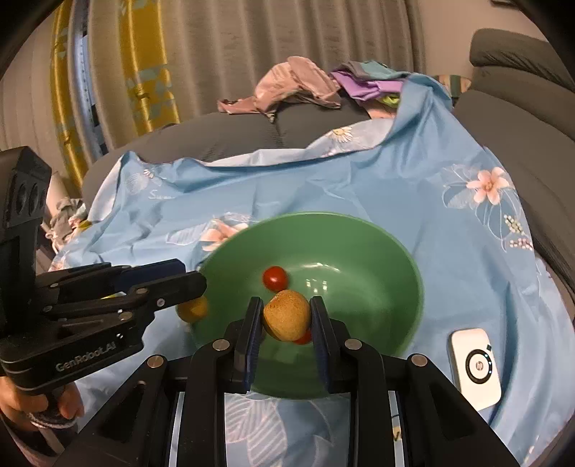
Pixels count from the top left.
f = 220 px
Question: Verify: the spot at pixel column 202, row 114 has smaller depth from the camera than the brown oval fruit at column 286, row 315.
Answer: nope

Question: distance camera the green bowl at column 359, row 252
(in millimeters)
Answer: 251

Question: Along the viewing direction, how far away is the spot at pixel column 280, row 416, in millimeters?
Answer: 155

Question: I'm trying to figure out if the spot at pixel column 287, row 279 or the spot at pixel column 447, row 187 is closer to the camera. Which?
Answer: spot at pixel column 287, row 279

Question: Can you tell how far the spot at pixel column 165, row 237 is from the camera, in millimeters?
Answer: 358

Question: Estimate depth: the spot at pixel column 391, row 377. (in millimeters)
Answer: 62

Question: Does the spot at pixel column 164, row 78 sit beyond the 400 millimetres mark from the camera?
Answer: yep

